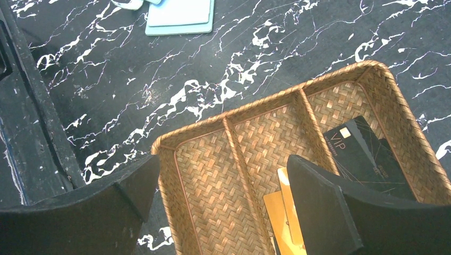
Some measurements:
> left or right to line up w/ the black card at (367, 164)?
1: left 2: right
2
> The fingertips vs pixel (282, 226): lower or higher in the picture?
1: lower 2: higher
2
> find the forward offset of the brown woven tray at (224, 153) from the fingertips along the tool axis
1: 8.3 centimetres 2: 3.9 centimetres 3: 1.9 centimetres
1
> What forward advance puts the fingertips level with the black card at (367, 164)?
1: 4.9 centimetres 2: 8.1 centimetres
1
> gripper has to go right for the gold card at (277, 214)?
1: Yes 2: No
1
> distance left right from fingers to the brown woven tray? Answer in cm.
0.7 centimetres to the right
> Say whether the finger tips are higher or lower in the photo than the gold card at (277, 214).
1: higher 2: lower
1
